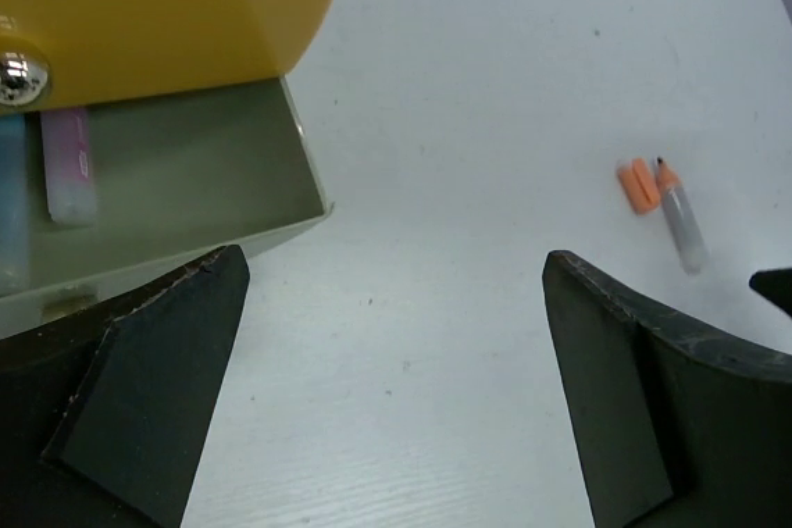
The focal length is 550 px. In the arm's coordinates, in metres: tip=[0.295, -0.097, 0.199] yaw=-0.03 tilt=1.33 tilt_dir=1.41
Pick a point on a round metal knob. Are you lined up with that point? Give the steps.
Round metal knob: at (9, 79)
Where the gripper would land if lowered vertically: (255, 348)
Error right in the image ≈ -0.109 m
Error up in the image ≈ 0.054 m
Image right, in the arm's axes = (cos(yaw), sin(yaw)) = (cos(-0.03), sin(-0.03)) = (1.000, -0.030)
Image up, in the arm's axes = (-sin(yaw), cos(yaw)) = (0.030, 1.000)
Move = error right × image right + error up × image up = -0.109 × (1.000, -0.030) + 0.054 × (0.030, 1.000) = (-0.107, 0.057) m
Goal = tip + move = (0.295, -0.097) + (-0.107, 0.057) = (0.188, -0.040) m
Length of the move = √((-0.107)² + 0.057²) = 0.121 m
Lined up (within 0.02 m)? 0.121 ≥ 0.02, so no
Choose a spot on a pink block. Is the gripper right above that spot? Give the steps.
Pink block: at (66, 167)
Where the gripper would land if lowered vertically: (255, 348)
Error right in the image ≈ -0.106 m
Error up in the image ≈ 0.074 m
Image right, in the arm's axes = (cos(yaw), sin(yaw)) = (cos(-0.03), sin(-0.03)) = (1.000, -0.030)
Image up, in the arm's axes = (-sin(yaw), cos(yaw)) = (0.030, 1.000)
Move = error right × image right + error up × image up = -0.106 × (1.000, -0.030) + 0.074 × (0.030, 1.000) = (-0.104, 0.077) m
Goal = tip + move = (0.295, -0.097) + (-0.104, 0.077) = (0.191, -0.020) m
Length of the move = √((-0.104)² + 0.077²) = 0.129 m
Lined up (within 0.02 m)? 0.129 ≥ 0.02, so no
